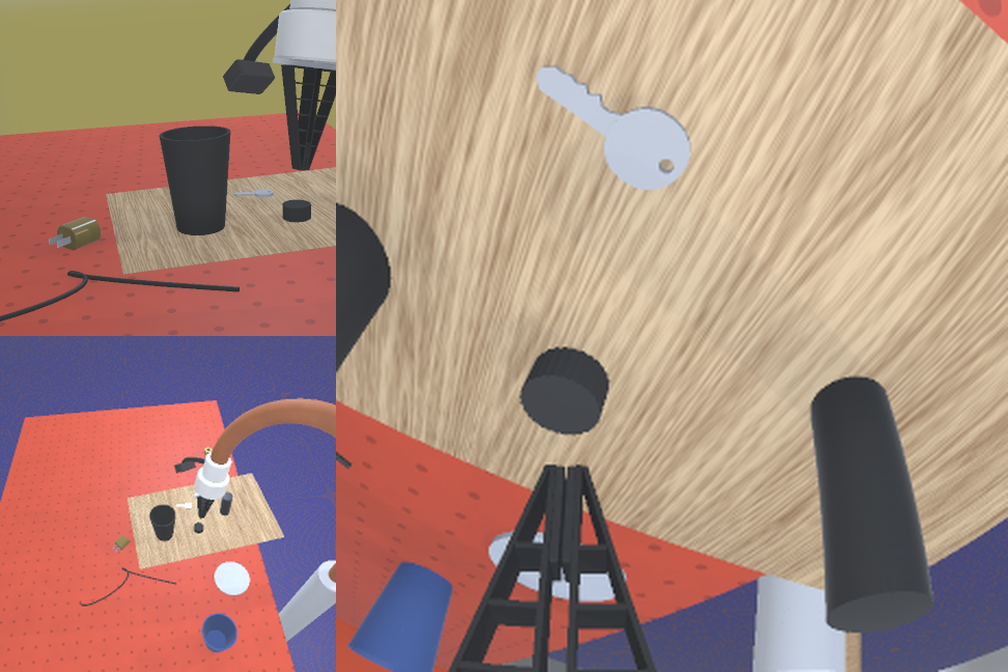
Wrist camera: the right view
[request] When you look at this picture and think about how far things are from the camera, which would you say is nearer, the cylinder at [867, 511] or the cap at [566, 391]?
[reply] The cylinder.
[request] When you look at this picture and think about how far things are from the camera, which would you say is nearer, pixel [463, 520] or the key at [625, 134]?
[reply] The key at [625, 134].
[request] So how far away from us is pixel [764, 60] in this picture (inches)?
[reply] The camera is 4.1 in from pixel [764, 60].
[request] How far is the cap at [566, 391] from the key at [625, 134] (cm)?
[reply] roughly 8.5 cm
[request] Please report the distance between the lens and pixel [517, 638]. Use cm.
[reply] I'd estimate 41.2 cm.
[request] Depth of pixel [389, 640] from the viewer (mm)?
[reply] Roughly 258 mm from the viewpoint.
